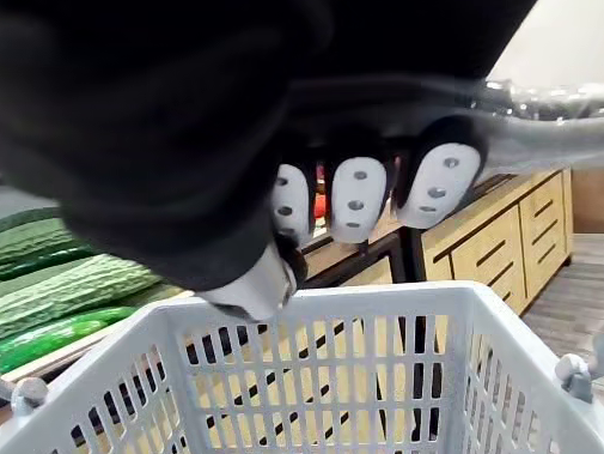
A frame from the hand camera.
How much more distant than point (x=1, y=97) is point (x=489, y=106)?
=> 3.0 cm
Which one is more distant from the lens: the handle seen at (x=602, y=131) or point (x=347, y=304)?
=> point (x=347, y=304)
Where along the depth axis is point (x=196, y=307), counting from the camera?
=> 27.2 cm
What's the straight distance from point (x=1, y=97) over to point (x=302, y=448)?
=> 33.1 cm
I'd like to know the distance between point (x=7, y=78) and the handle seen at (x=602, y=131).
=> 9.8 cm
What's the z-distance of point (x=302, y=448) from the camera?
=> 30.0 cm
